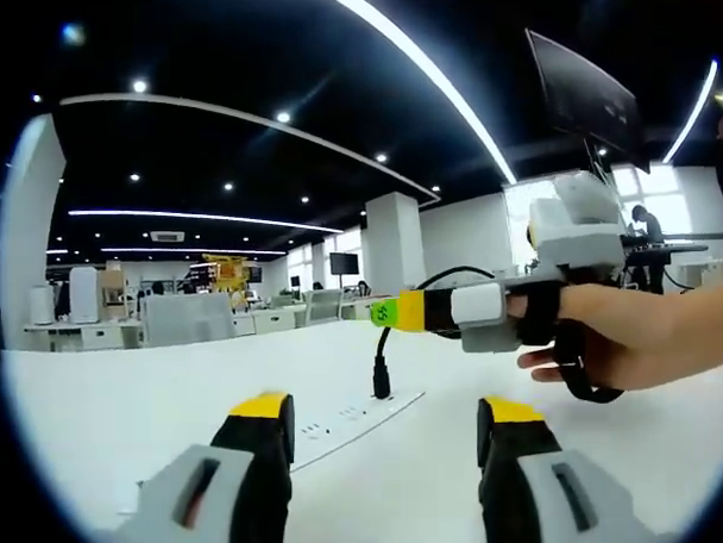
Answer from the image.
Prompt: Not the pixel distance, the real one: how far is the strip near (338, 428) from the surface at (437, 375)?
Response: 0.15 m.

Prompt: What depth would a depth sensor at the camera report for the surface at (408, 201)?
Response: 4.30 m.

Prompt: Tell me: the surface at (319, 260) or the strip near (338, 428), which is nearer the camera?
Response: The strip near (338, 428).

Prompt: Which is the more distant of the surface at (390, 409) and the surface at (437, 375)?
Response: The surface at (437, 375).

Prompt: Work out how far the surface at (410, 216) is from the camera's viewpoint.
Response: 4.29 m.

